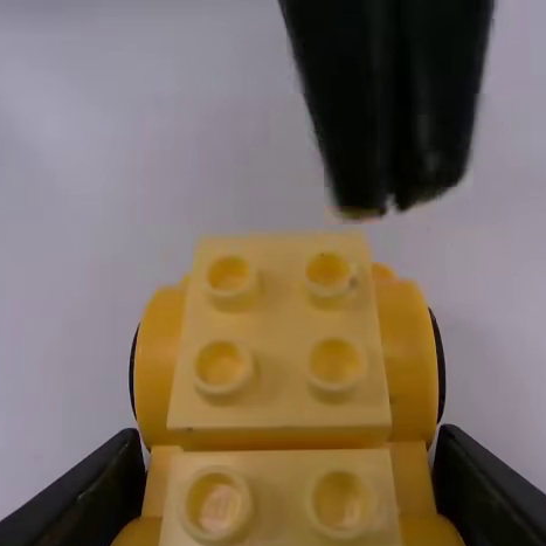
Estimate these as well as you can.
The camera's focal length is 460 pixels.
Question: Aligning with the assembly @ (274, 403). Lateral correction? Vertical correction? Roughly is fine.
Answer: left 0 cm; up 3 cm

